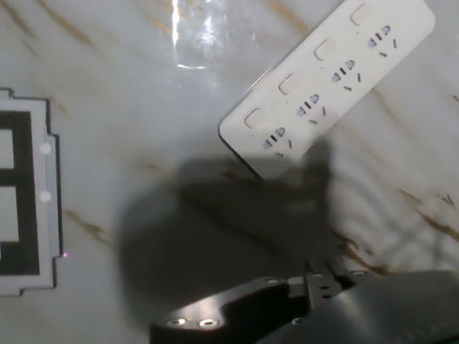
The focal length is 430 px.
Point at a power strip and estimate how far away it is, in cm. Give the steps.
Pixel: (291, 108)
Endpoints: (298, 46), (355, 102)
Size in the image = √((355 - 298)² + (102 - 46)²) = 80 px
Physical size ≈ 7.1 cm
Distance from the camera = focal length · physical size / size in the image = 430 · 7.1 / 80 = 38.2 cm
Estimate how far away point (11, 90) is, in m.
0.378
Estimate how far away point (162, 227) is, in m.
0.418
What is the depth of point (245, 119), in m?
0.379
